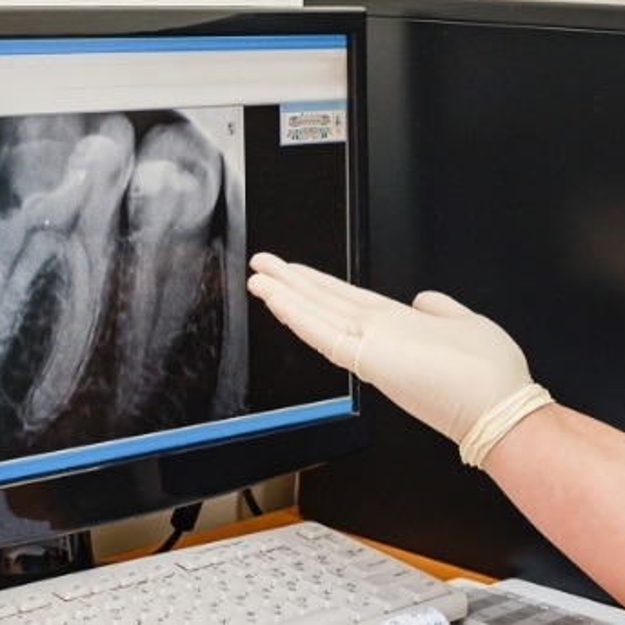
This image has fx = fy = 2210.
**Work out how far the glove cuff located at (500, 422) is from the camera's viewpoint. Round it.**
129 cm

